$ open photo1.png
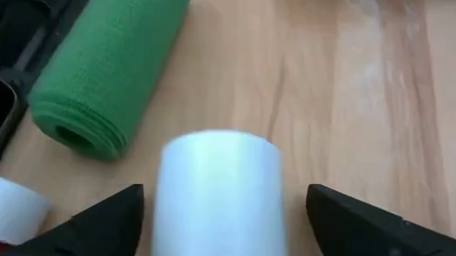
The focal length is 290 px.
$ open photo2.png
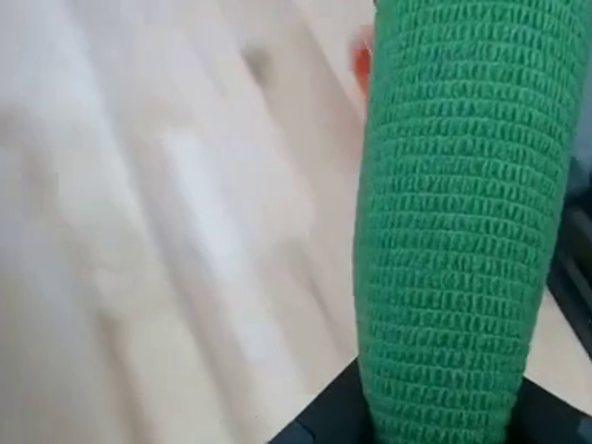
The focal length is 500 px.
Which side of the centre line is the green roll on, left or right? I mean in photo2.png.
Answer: right
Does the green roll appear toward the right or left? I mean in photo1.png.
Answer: left
